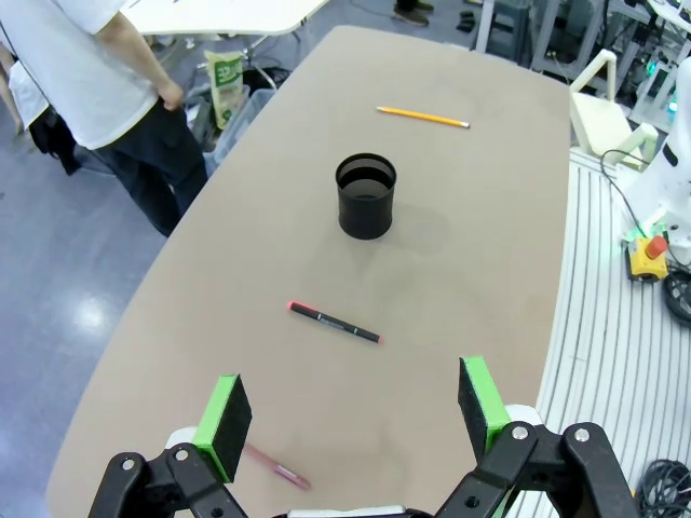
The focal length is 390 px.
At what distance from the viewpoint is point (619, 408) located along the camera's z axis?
22.22 inches

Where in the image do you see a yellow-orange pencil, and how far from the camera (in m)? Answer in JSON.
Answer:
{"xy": [423, 117], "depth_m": 0.698}

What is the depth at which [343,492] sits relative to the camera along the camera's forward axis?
16.64 inches

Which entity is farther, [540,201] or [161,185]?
[161,185]

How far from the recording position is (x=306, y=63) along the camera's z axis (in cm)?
79.9

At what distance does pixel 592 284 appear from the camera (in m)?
0.68

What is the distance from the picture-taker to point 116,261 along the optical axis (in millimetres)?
1703

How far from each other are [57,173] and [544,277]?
2.75 metres

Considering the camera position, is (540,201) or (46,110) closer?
(540,201)

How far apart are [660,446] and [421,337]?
1.828ft

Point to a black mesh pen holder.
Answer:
(366, 195)

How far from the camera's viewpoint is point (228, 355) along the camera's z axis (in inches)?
20.02

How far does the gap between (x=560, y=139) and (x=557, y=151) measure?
4.0cm

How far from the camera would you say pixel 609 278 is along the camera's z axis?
68.7cm

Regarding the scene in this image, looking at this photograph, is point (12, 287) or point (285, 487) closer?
point (285, 487)

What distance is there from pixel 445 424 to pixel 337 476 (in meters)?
0.15

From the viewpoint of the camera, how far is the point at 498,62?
796 millimetres

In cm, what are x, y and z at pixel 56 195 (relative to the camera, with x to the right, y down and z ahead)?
(-182.1, -44.6, 194.2)

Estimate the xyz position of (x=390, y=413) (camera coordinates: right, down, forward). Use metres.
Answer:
(0.053, 0.184, 0.467)
